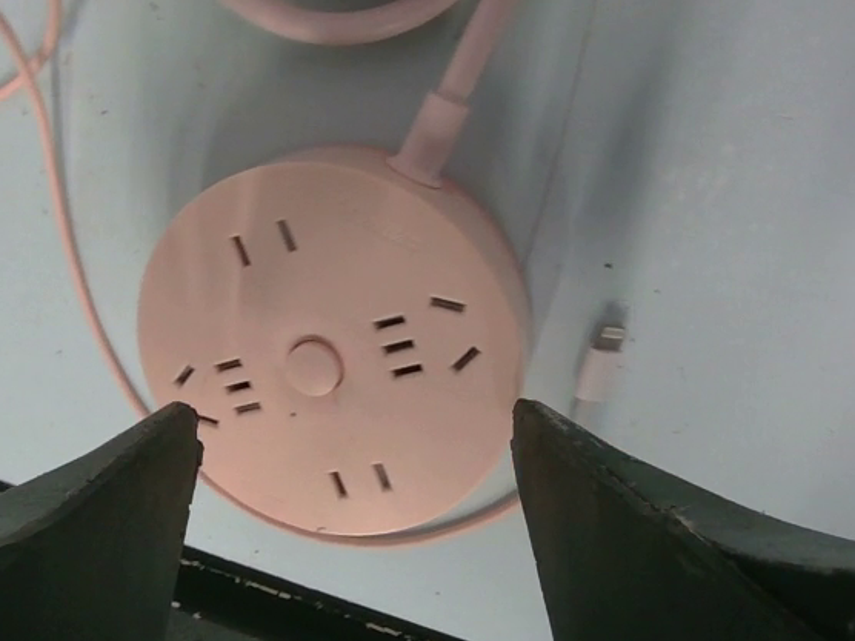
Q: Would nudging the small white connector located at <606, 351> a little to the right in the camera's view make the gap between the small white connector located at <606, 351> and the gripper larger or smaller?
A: larger
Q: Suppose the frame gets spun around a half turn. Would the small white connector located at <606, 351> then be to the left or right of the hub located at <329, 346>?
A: left
